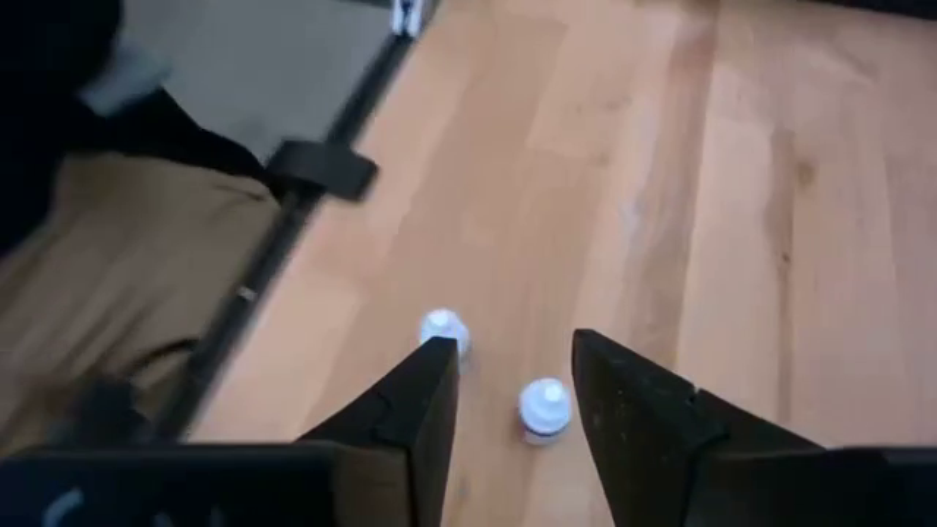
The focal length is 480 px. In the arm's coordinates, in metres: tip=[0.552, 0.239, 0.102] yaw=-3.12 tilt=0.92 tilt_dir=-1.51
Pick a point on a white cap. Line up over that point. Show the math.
White cap: pixel (545, 404)
Spot straight below the gripper: (511, 437)
Gap right in the picture ≈ 0.011 m
Gap up in the picture ≈ 0.002 m
Picture right, in the arm's axes = (cos(yaw), sin(yaw)) = (cos(-3.12), sin(-3.12)) = (-1.000, -0.022)
Picture up, in the arm's axes = (-sin(yaw), cos(yaw)) = (0.022, -1.000)
Move = gap right × picture right + gap up × picture up = 0.011 × (-1.000, -0.022) + 0.002 × (0.022, -1.000) = (-0.011, -0.002) m
New position = tip + move = (0.552, 0.239) + (-0.011, -0.002) = (0.541, 0.237) m
Length of the move = √((-0.011)² + (-0.002)²) = 0.011 m
Lined up to begin with (within 0.02 m)? 0.011 < 0.02, so yes
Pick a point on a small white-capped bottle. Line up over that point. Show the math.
Small white-capped bottle: pixel (441, 324)
Spot straight below the gripper: (511, 437)
Gap right in the picture ≈ -0.023 m
Gap up in the picture ≈ 0.029 m
Picture right, in the arm's axes = (cos(yaw), sin(yaw)) = (cos(-3.12), sin(-3.12)) = (-1.000, -0.022)
Picture up, in the arm's axes = (-sin(yaw), cos(yaw)) = (0.022, -1.000)
Move = gap right × picture right + gap up × picture up = -0.023 × (-1.000, -0.022) + 0.029 × (0.022, -1.000) = (0.024, -0.028) m
New position = tip + move = (0.552, 0.239) + (0.024, -0.028) = (0.576, 0.211) m
Length of the move = √(0.024² + (-0.028)²) = 0.037 m
Lined up to begin with (within 0.02 m)? 0.037 ≥ 0.02, so no
